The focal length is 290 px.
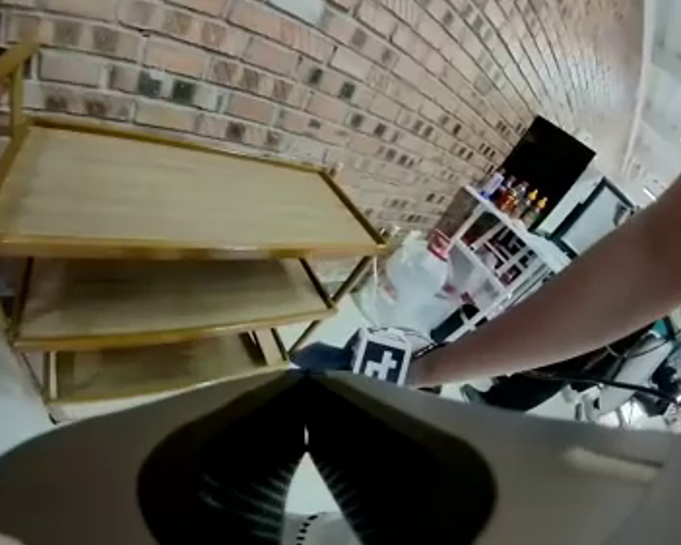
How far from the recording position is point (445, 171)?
1176mm

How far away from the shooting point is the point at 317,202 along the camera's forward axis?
0.604 meters

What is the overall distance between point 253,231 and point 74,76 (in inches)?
16.98

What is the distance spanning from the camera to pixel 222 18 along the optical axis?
37.9 cm

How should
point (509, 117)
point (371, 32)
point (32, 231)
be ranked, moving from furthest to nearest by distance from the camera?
point (509, 117) > point (371, 32) > point (32, 231)

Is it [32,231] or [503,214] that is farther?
[503,214]

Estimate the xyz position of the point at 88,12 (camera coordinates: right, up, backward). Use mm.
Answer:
(-387, 403, -249)

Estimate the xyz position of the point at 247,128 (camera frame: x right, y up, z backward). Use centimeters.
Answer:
(-20.6, 32.5, -59.1)

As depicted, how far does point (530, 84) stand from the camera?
1013 mm

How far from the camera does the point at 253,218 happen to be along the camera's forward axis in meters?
0.452

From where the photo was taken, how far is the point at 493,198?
1.328 metres

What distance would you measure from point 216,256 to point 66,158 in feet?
0.928

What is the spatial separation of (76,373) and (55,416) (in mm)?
134

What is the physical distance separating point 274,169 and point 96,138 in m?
0.366

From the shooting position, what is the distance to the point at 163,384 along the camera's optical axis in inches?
28.68

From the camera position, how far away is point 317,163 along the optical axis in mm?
786

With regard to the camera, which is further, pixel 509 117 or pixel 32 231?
pixel 509 117
